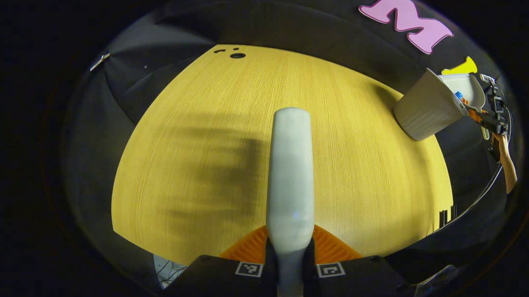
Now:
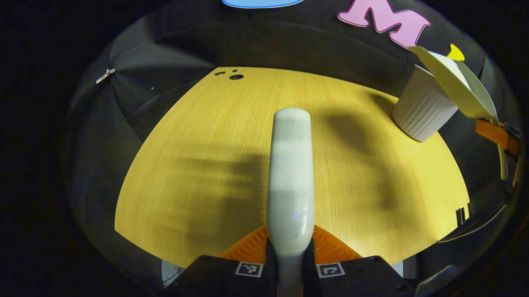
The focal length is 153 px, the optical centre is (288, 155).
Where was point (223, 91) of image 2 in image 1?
[223, 70]
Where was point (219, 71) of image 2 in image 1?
[219, 48]
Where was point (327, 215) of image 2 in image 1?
[326, 212]
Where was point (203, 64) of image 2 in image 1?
[202, 41]
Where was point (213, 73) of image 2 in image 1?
[213, 51]
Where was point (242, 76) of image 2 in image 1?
[244, 55]
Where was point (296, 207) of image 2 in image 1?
moved
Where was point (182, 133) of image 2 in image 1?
[178, 117]
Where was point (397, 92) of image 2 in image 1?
[402, 88]
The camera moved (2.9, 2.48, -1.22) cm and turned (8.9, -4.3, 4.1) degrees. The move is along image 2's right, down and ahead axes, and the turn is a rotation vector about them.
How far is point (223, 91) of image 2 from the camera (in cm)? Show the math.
Same point in image 1: (223, 70)
Lens distortion: too large to triangulate
Depth by eye ≈ 41.1 cm
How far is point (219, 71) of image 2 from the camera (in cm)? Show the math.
Same point in image 1: (219, 48)
Lens distortion: too large to triangulate
Depth by eye ≈ 50.4 cm
